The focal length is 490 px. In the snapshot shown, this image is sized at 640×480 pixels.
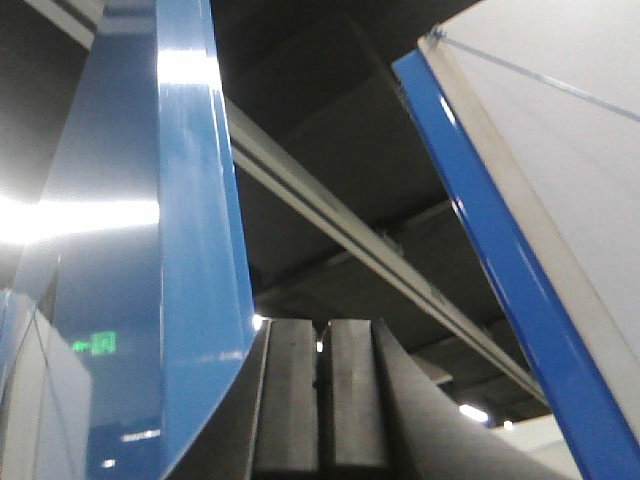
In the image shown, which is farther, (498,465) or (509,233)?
(509,233)

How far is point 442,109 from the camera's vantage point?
0.649 meters

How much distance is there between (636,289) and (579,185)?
12.8cm

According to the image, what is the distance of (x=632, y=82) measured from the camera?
0.563 meters

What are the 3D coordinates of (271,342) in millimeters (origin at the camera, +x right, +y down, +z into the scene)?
(-10, 24, 101)

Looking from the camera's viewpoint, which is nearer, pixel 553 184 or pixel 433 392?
pixel 433 392

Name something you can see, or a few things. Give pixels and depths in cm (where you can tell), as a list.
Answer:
- blue-edged white panel (490, 271): 56.3 cm
- glossy blue door (151, 251)

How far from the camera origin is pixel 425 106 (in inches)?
26.02

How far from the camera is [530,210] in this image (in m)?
0.557

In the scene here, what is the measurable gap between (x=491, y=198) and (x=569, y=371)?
0.667 feet

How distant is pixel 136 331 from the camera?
25.7 centimetres

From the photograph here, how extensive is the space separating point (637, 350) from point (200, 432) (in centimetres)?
48.7

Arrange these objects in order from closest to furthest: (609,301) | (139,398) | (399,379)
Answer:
(399,379), (139,398), (609,301)

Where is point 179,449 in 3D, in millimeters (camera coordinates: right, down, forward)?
(-57, 91, 203)

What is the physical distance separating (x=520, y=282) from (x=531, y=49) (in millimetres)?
316

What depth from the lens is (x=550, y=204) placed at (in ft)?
1.807

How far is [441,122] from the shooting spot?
0.642m

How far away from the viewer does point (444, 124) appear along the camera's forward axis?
2.096ft
